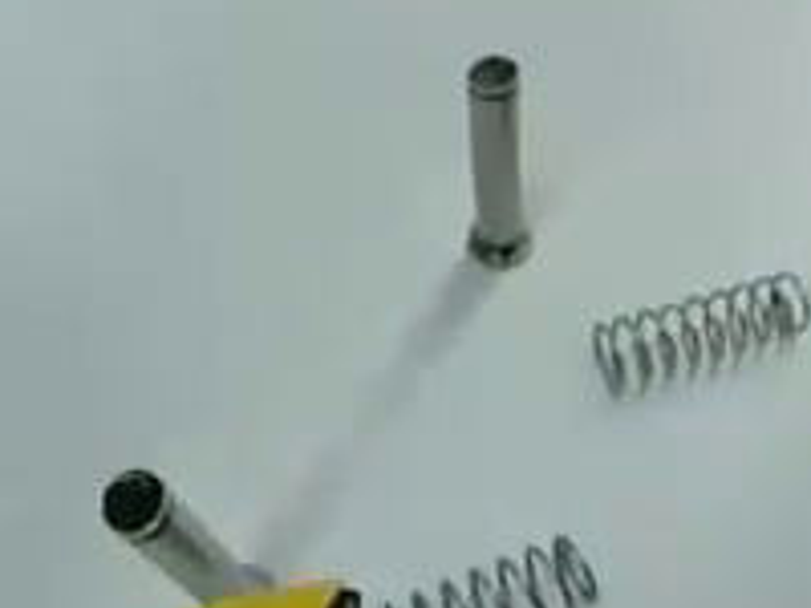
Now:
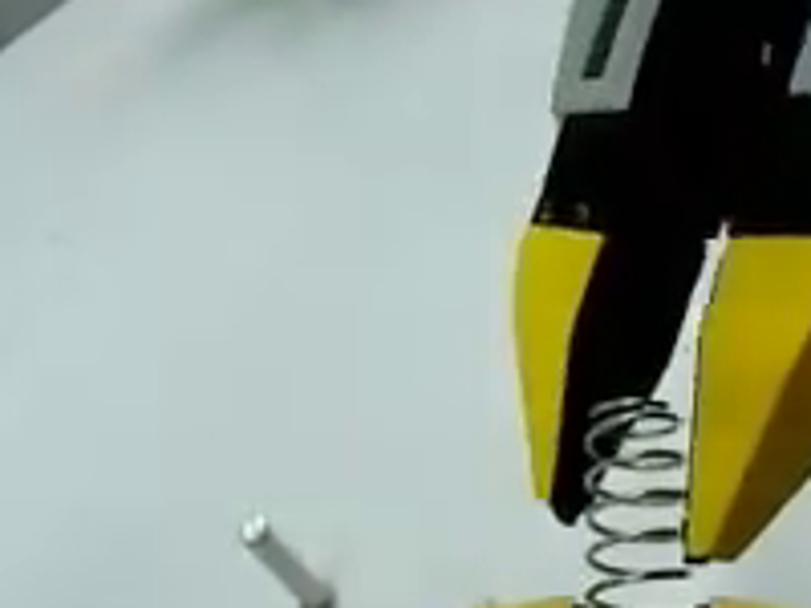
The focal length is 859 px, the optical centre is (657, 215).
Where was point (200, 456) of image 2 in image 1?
[323, 39]
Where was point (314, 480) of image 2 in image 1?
hidden
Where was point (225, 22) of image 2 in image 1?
out of view
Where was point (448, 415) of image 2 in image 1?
[696, 62]
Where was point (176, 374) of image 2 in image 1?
out of view
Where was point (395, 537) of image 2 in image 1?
[622, 184]
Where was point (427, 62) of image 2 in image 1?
out of view
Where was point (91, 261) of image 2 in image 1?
out of view
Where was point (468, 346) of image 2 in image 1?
out of view
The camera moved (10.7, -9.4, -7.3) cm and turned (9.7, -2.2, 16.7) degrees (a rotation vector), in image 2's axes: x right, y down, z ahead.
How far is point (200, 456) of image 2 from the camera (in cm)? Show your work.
Same point in image 1: (323, 39)
Lens distortion: too large to triangulate
Depth by eye ≈ 35.6 cm
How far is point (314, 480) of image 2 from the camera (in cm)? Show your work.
Same point in image 1: hidden, so can't triangulate
Depth by eye ≈ 33.9 cm
